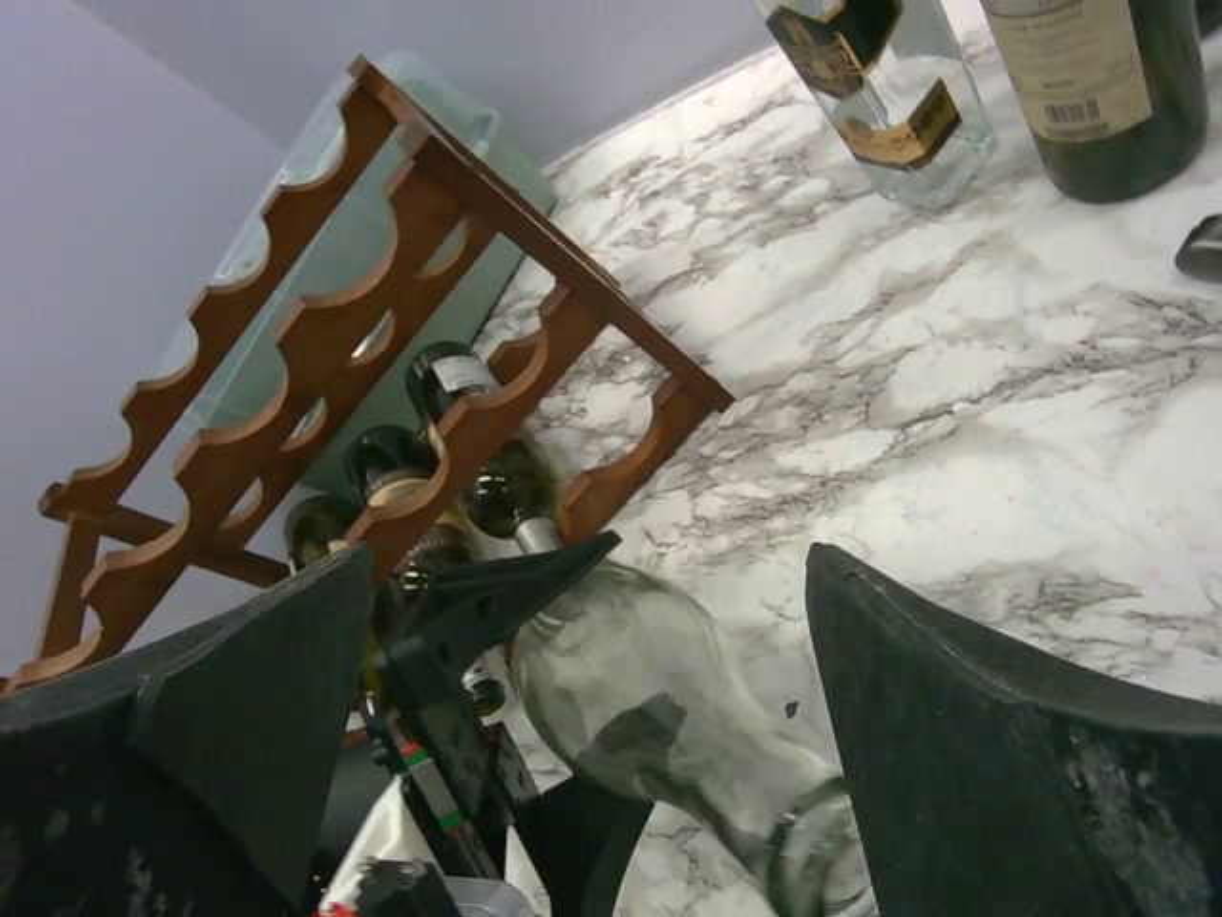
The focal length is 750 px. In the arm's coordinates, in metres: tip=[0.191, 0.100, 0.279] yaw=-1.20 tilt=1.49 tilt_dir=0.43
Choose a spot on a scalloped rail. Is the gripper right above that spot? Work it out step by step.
Scalloped rail: pixel (443, 191)
Spot straight below the gripper: (1006, 778)
Offset right in the image ~ -0.120 m
Offset up in the image ~ 0.253 m
Image right, in the arm's axes = (cos(yaw), sin(yaw)) = (cos(-1.20), sin(-1.20)) = (0.362, -0.932)
Image up, in the arm's axes = (-sin(yaw), cos(yaw)) = (0.932, 0.362)
Move = offset right * image right + offset up * image up = -0.120 * (0.362, -0.932) + 0.253 * (0.932, 0.362) = (0.192, 0.203) m
Goal = tip + move = (0.191, 0.100) + (0.192, 0.203) = (0.383, 0.303) m
Distance to move = sqrt(0.192**2 + 0.203**2) = 0.279 m
Lined up (within 0.02 m)? 0.279 >= 0.02, so no
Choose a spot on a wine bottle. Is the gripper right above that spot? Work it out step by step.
Wine bottle: pixel (510, 495)
Spot straight below the gripper: (1006, 778)
Offset right in the image ~ -0.265 m
Offset up in the image ~ 0.223 m
Image right, in the arm's axes = (cos(yaw), sin(yaw)) = (cos(-1.20), sin(-1.20)) = (0.362, -0.932)
Image up, in the arm's axes = (-sin(yaw), cos(yaw)) = (0.932, 0.362)
Move = offset right * image right + offset up * image up = -0.265 * (0.362, -0.932) + 0.223 * (0.932, 0.362) = (0.112, 0.328) m
Goal = tip + move = (0.191, 0.100) + (0.112, 0.328) = (0.303, 0.428) m
Distance to move = sqrt(0.112**2 + 0.328**2) = 0.347 m
Lined up (within 0.02 m)? 0.347 >= 0.02, so no
